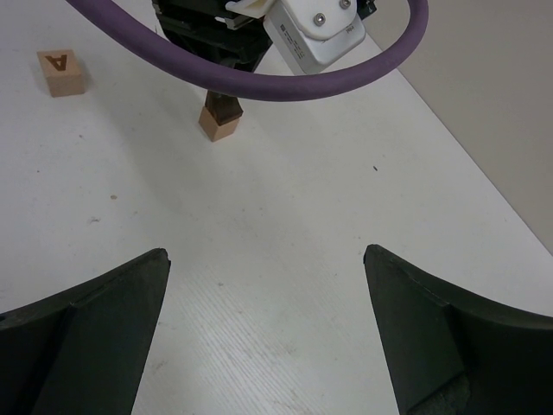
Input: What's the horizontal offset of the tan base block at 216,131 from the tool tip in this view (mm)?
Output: Left 60 mm.
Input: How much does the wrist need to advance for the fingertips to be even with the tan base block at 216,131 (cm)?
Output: About 21.7 cm.
